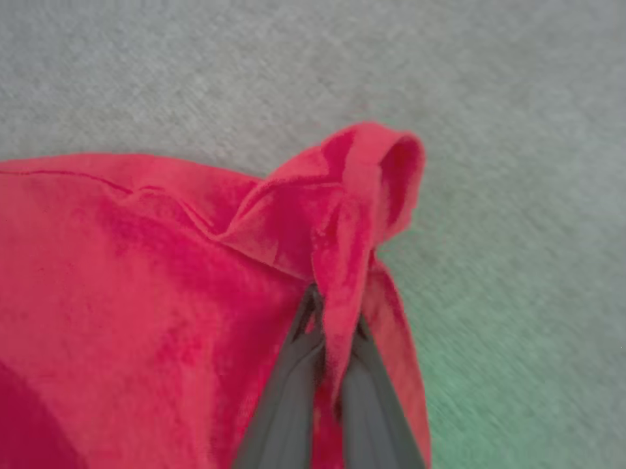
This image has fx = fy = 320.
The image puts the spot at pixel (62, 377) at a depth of 11.0 cm.
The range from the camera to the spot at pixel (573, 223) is 11.4 cm.
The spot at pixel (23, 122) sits 12.3 cm from the camera.
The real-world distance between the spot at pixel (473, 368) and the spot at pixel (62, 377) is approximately 14.4 cm.
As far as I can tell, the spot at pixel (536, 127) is 11.5 cm from the camera.
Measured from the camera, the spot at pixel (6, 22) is 12.3 cm away.
